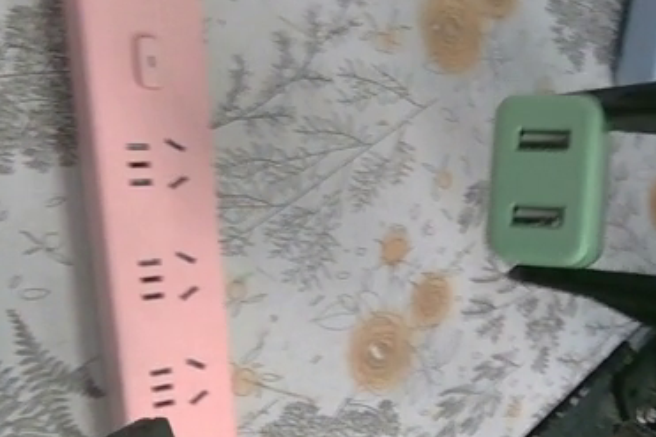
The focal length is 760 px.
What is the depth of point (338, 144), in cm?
36.1
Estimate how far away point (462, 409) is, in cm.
43.4
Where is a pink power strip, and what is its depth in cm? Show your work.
Pixel: (138, 55)
Edges: (94, 258), (218, 246)
Span in the image = √((218 - 94)² + (258 - 246)²) = 125 px
True span ≈ 4.6 cm
Distance from the camera = focal length · true span / span in the image = 760 · 4.6 / 125 = 28.0 cm
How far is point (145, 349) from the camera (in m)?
0.286
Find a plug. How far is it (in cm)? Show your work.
Pixel: (549, 163)
Edges: (544, 266), (554, 96)
Span in the image = √((554 - 544)² + (266 - 96)²) = 170 px
True span ≈ 4.0 cm
Distance from the camera = focal length · true span / span in the image = 760 · 4.0 / 170 = 17.9 cm
